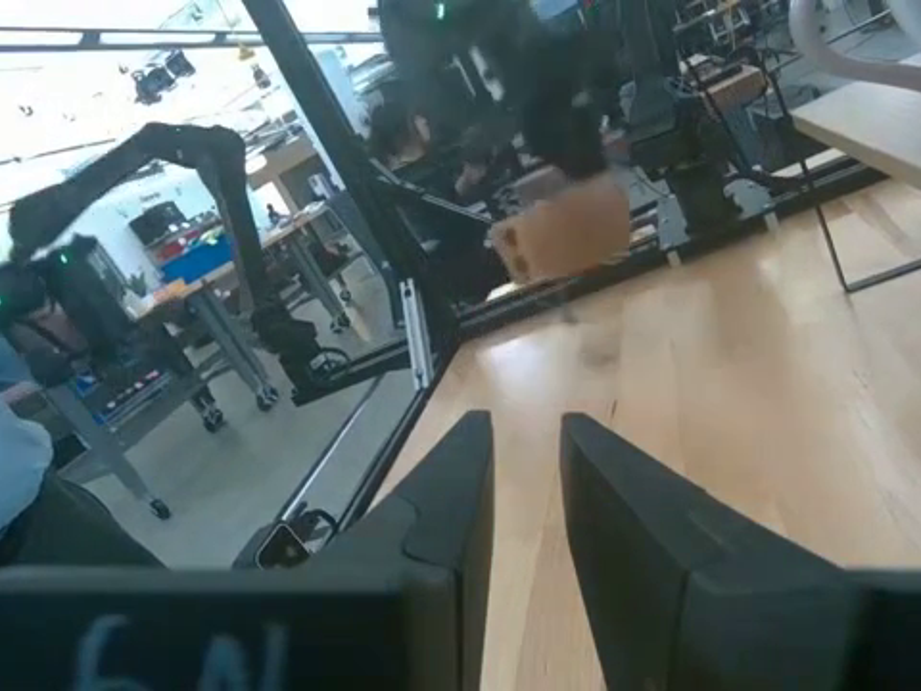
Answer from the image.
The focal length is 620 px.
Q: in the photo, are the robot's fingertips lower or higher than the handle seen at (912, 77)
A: lower
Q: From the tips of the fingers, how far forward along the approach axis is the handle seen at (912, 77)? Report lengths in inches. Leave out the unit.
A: 6.9
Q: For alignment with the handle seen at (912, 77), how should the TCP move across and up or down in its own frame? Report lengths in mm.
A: 165 to the right, 70 up
